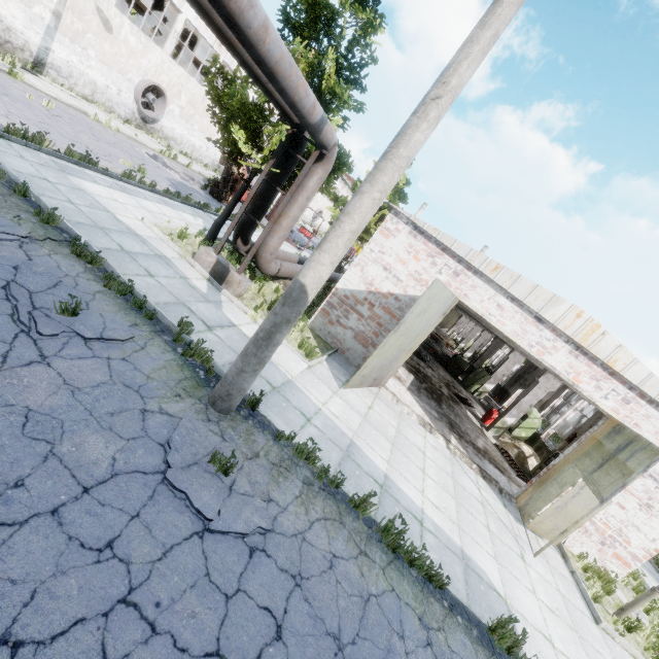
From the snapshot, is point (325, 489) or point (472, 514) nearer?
point (325, 489)

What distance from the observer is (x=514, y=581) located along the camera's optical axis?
273 inches

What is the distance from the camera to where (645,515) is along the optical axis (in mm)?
9672

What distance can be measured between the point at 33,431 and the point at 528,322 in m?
11.4

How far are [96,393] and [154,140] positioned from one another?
1092 inches

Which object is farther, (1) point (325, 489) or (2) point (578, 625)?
(2) point (578, 625)

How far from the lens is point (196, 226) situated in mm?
13570

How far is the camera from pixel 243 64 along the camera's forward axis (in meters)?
6.50

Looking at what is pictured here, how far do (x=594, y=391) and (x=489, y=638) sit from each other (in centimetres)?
763

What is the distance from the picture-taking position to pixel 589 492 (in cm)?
891

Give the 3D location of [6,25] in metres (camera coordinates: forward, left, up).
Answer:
(16.09, 15.77, 14.86)

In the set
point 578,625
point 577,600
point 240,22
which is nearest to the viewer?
point 240,22

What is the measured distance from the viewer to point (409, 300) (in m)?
11.0

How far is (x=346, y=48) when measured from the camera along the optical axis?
31.1 feet

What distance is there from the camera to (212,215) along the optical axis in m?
17.0

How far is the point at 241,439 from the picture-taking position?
528 cm

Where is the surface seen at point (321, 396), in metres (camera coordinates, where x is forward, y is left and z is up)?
(8.23, 0.19, -1.68)

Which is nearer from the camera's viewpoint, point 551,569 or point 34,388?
point 34,388

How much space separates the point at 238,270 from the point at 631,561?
1471cm

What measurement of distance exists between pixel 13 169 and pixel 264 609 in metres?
10.5

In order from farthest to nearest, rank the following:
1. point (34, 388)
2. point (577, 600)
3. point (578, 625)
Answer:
point (577, 600)
point (578, 625)
point (34, 388)

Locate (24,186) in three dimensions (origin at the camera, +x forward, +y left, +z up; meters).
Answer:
(6.96, 6.45, 3.01)

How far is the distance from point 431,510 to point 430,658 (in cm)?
309
